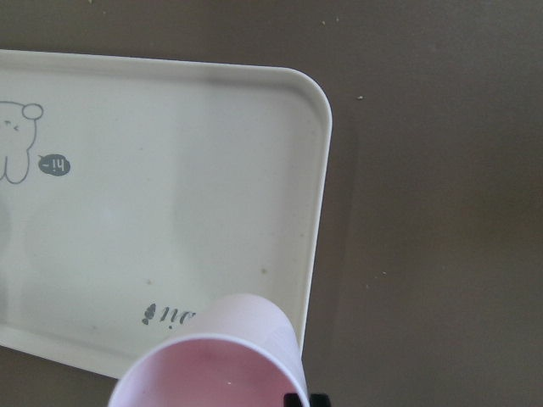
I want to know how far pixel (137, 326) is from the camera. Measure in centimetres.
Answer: 28.3 centimetres
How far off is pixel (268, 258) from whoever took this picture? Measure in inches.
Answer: 10.2 inches
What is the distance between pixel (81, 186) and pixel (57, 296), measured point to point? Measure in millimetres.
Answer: 86 millimetres
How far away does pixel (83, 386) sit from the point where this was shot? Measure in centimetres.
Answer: 29.7 centimetres
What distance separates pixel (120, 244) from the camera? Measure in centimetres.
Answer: 28.4 centimetres
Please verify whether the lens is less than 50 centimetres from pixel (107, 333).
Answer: yes
